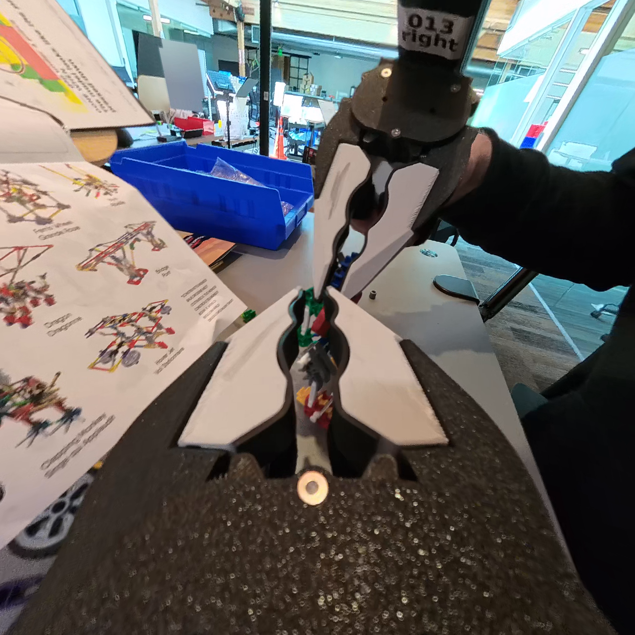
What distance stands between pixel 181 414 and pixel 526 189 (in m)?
0.30

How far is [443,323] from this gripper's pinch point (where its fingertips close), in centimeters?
27.5

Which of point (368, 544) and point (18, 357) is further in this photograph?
point (18, 357)

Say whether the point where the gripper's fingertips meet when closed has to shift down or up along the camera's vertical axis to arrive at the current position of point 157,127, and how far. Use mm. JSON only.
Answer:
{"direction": "up", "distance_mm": 1572}

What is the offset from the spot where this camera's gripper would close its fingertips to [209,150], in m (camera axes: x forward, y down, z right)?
(0.408, -0.335, -0.227)

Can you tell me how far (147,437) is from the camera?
0.06 metres

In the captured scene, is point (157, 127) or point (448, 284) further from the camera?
point (157, 127)

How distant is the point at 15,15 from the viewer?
0.19 metres

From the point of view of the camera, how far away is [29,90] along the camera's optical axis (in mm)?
183

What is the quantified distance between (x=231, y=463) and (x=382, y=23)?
7241 millimetres

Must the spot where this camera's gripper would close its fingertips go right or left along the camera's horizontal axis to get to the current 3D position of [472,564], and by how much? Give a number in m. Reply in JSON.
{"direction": "right", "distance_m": 0.024}

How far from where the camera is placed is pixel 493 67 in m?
4.78

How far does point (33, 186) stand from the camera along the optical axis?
0.454 feet

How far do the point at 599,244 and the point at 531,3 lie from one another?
656.3 centimetres

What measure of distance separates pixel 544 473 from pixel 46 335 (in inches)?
14.24

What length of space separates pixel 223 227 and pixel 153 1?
7318 mm

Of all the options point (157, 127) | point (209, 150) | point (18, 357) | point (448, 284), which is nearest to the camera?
point (18, 357)

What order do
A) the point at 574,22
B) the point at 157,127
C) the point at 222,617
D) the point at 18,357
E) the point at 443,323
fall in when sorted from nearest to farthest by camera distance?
the point at 222,617 → the point at 18,357 → the point at 443,323 → the point at 157,127 → the point at 574,22

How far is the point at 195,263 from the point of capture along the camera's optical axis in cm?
18.9

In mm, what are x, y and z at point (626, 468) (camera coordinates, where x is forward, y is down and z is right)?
(179, 102, 207)

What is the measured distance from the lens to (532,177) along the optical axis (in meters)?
0.23

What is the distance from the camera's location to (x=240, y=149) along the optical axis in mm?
3062

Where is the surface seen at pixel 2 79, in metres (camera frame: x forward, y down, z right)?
(0.172, -0.153, -0.203)

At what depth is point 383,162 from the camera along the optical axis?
18.4cm

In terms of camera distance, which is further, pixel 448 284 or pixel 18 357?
pixel 448 284

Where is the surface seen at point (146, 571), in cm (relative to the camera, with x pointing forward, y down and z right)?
(4.1, 3.9, -2.7)

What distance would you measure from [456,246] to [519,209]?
11.191 ft
